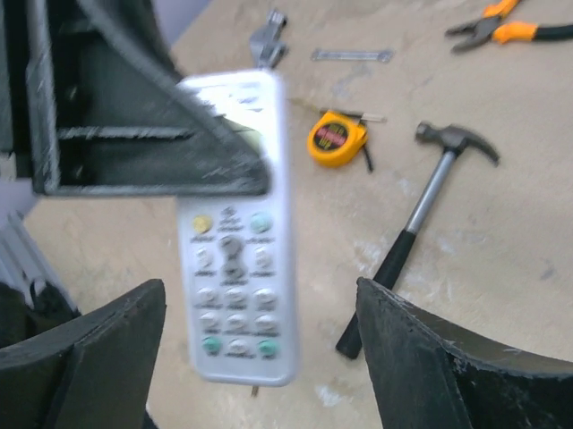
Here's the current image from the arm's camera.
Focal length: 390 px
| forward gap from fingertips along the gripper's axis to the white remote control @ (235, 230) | 0.022 m |
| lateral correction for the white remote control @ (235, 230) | 0.010 m to the left |
